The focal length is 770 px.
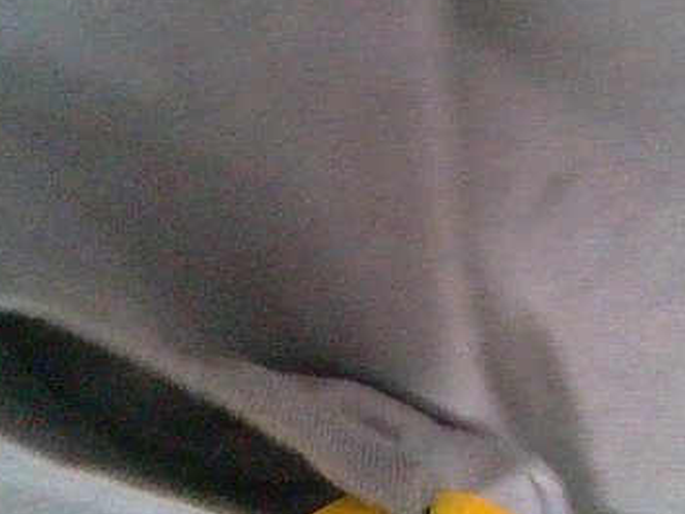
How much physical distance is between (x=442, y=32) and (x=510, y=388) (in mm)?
67

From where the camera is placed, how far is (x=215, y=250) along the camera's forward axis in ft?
0.380

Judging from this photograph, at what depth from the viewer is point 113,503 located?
0.140 meters

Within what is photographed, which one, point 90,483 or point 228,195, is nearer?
point 228,195

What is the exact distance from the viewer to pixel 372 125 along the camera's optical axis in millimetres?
109

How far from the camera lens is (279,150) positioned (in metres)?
0.109

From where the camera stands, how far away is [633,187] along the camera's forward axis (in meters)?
0.123

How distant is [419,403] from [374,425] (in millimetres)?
13

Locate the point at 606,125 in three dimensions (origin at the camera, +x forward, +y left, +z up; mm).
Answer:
(115, -41, 20)

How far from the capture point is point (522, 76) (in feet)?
0.355

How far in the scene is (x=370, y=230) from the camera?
0.117 m

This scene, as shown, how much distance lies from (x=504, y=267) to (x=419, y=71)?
0.037 meters

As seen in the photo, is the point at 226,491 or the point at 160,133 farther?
the point at 226,491

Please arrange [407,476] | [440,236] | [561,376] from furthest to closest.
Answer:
[561,376] > [440,236] > [407,476]

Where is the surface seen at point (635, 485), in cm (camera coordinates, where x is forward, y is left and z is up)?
(16.1, -6.3, -5.0)

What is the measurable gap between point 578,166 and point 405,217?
0.029 metres

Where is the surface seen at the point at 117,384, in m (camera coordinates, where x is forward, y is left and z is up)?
(0.124, 0.035, -0.020)

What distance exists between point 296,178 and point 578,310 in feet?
0.188

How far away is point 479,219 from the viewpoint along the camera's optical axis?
11.9 cm

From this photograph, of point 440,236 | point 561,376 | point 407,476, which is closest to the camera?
point 407,476

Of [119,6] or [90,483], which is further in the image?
[90,483]

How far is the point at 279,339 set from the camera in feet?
0.408

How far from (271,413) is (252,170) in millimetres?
34
